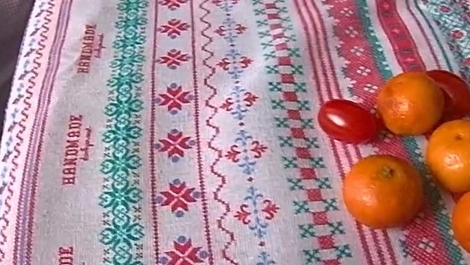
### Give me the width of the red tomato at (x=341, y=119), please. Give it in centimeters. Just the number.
1.9

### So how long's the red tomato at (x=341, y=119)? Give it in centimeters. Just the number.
2.9

